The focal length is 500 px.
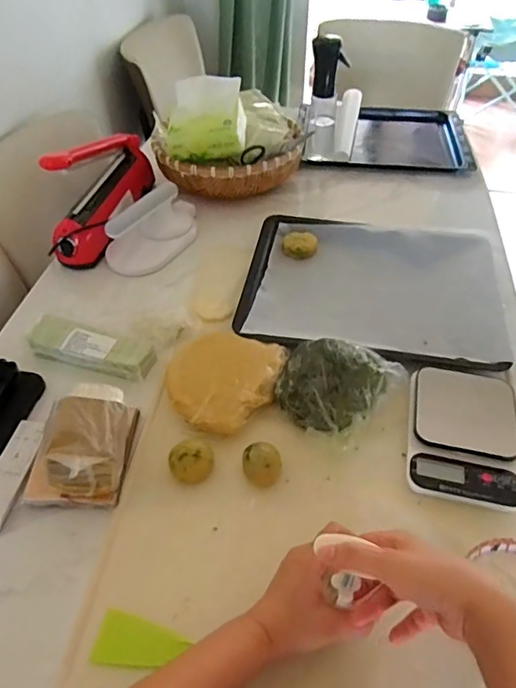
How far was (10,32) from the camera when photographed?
4.341 ft

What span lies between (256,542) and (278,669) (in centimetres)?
12.4

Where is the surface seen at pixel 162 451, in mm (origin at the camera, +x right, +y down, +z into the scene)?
(-117, 132, 612)

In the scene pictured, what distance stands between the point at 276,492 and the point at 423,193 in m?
0.729

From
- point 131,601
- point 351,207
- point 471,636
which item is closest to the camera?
point 471,636

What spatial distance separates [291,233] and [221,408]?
1.272 feet

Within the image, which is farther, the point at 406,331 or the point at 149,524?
the point at 406,331

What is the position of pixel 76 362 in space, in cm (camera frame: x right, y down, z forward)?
(-25.2, 2.6, 69.2)

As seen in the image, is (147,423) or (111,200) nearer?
(147,423)

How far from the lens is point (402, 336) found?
2.437 ft

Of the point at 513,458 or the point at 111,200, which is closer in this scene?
the point at 513,458

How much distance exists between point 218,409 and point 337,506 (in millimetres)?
183

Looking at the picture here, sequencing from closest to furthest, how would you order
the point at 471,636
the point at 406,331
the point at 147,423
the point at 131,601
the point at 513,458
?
the point at 471,636, the point at 131,601, the point at 513,458, the point at 147,423, the point at 406,331

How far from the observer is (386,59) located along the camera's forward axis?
1.599 meters

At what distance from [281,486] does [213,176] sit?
594 mm

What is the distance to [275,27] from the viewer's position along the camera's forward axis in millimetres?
1758

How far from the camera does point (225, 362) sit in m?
0.675

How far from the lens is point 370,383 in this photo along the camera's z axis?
0.605 m

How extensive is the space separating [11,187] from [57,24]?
71.8 cm

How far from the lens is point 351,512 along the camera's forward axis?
1.866 feet

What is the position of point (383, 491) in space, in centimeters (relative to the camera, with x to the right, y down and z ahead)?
(14.7, 17.3, 58.4)

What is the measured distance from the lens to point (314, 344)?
65.7 cm

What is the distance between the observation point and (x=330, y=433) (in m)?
0.596
